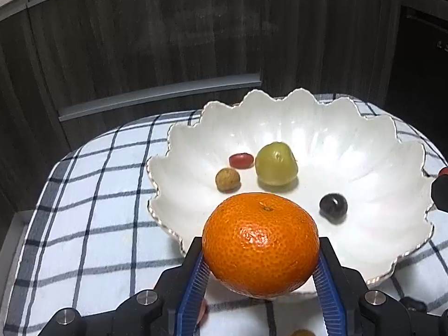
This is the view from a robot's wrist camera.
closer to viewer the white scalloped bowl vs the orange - the orange
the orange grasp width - 4.3 centimetres
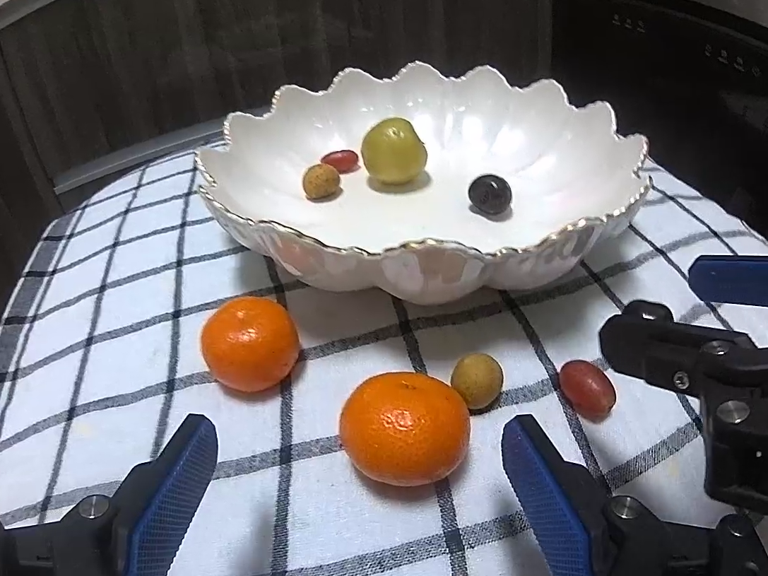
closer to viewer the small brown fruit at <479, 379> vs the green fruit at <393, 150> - the small brown fruit
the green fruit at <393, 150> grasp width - 4.2 centimetres
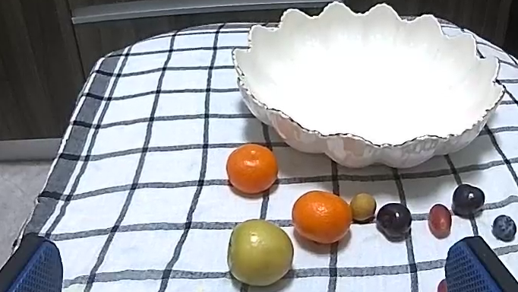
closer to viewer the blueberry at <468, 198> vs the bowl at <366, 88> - the blueberry
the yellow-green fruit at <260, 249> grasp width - 4.4 centimetres
